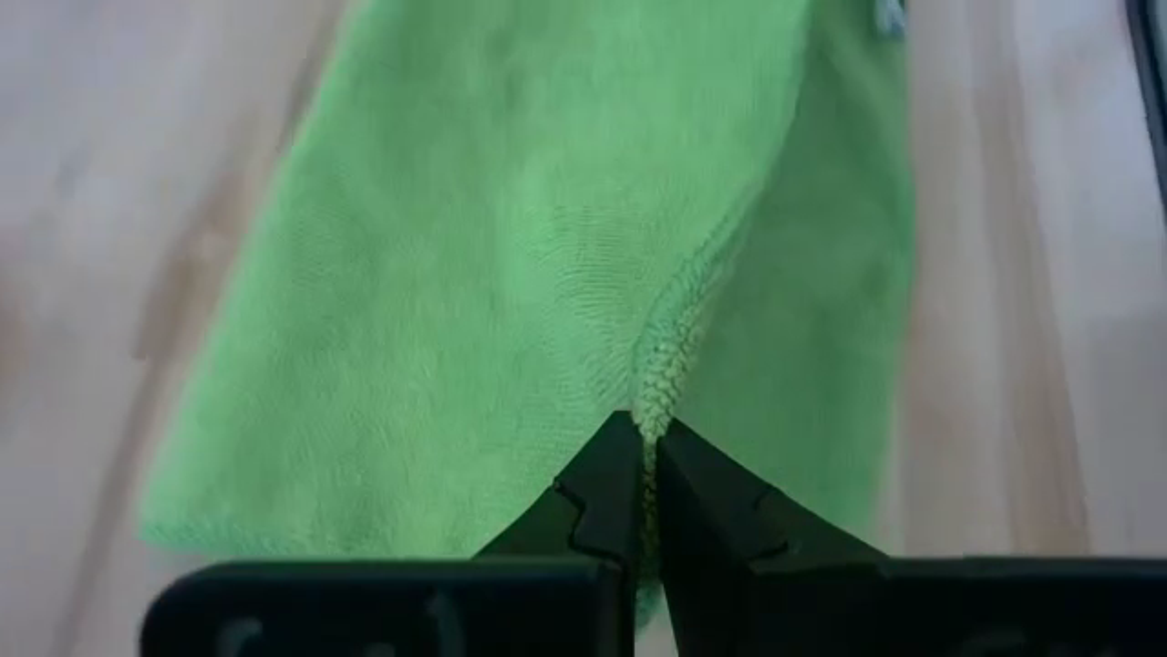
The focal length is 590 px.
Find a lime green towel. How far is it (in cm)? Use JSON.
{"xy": [557, 156], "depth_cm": 19.9}
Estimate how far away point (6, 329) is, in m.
0.16
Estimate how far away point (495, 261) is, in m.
0.19
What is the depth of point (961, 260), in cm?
23.5
